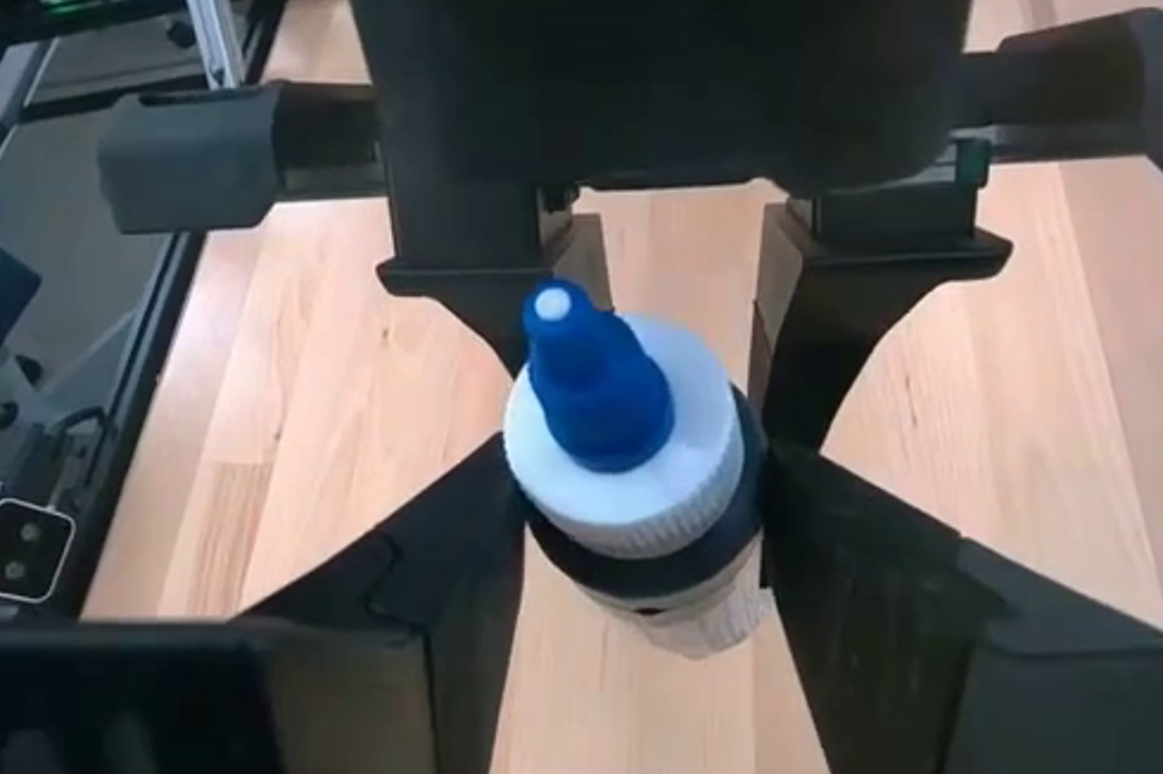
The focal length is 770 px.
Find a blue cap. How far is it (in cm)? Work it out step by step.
Location: (599, 381)
Edge pixels: (544, 409), (637, 339)
Size in pixels = √((637 − 544)² + (409 − 339)²) = 116 px
Real size ≈ 1.2 cm
Distance from the camera = focal length × real size / size in pixels = 770 × 1.2 / 116 = 8.0 cm
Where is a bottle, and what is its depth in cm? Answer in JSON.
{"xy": [634, 445], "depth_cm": 8.4}
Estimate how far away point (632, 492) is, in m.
0.085
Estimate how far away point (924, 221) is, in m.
0.112
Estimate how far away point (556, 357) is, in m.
0.076
